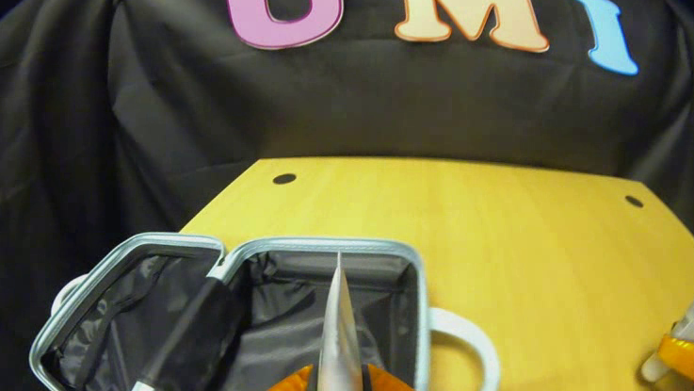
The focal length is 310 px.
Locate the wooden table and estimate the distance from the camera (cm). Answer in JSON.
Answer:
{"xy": [554, 278], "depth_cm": 33.3}

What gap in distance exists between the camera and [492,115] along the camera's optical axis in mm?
617

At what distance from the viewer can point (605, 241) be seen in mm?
385

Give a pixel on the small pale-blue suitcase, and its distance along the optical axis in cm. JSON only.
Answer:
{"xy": [418, 316], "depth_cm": 23.5}

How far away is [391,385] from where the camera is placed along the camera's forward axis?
10.2 centimetres

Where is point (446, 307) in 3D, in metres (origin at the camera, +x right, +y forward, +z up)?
(0.119, 0.317, -0.146)

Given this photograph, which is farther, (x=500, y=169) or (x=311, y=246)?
(x=500, y=169)

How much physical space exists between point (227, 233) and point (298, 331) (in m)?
0.303

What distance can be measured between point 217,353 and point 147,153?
2.635ft

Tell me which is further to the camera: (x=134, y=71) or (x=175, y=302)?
(x=134, y=71)

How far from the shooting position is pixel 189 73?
2.185 ft

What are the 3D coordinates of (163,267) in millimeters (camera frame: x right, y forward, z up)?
(-278, 381, -110)

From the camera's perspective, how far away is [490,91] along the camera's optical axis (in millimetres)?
585

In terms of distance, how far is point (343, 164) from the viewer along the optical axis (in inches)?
29.16

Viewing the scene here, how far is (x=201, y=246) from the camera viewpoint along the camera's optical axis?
384 millimetres

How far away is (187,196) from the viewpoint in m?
0.874

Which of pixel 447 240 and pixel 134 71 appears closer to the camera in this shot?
pixel 447 240

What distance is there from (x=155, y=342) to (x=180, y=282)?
0.347 ft

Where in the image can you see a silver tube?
(339,344)

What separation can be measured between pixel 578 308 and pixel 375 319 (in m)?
0.272
